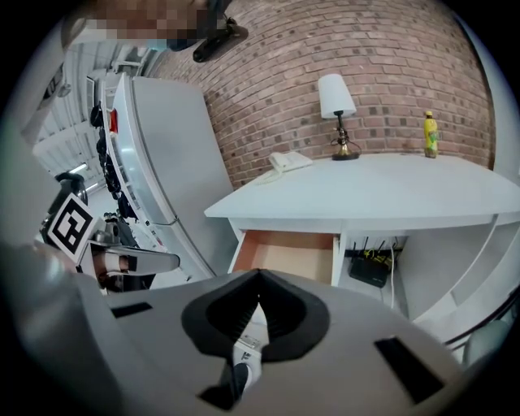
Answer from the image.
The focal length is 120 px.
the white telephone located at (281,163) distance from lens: 498 millimeters.
